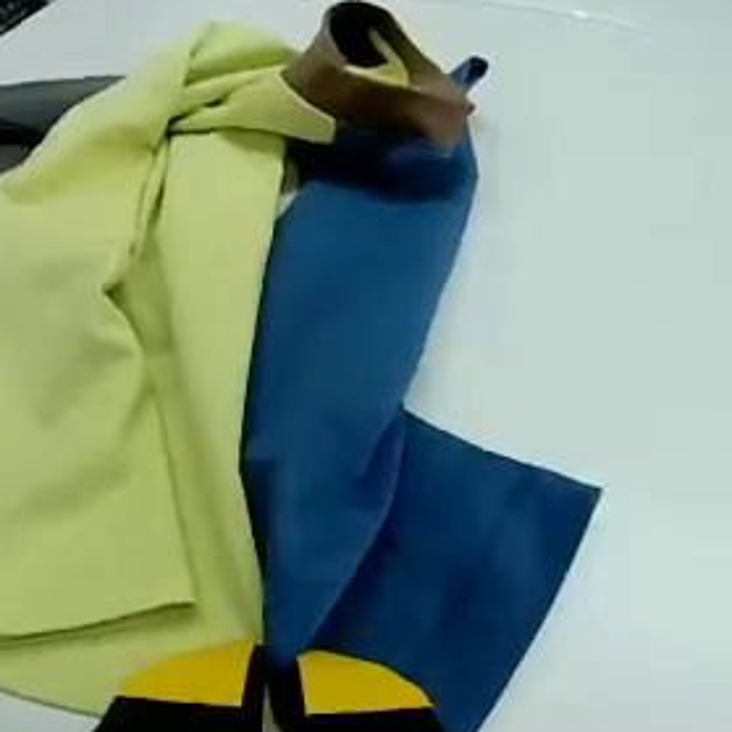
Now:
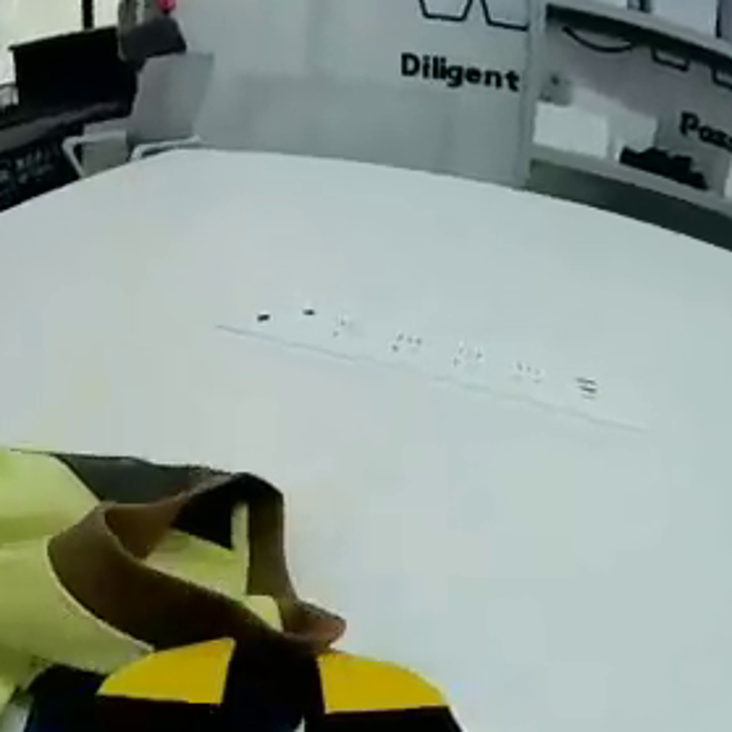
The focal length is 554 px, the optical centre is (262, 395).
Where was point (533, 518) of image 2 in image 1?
[587, 57]
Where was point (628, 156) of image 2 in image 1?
out of view
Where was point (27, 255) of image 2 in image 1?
[96, 16]
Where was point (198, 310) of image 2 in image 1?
out of view
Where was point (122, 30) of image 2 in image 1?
out of view
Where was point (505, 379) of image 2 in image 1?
[536, 4]
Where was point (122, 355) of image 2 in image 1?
[238, 25]
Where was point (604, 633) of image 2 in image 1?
[661, 105]
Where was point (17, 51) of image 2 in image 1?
out of view
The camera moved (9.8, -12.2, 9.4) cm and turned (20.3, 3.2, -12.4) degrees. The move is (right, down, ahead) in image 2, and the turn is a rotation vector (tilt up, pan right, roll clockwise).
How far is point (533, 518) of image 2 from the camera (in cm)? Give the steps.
Same point in image 1: (587, 57)
Lens distortion: too large to triangulate
Depth by eye: about 23.1 cm
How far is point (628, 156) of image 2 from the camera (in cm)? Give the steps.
Same point in image 1: out of view, so can't triangulate
Depth by eye: about 152.8 cm
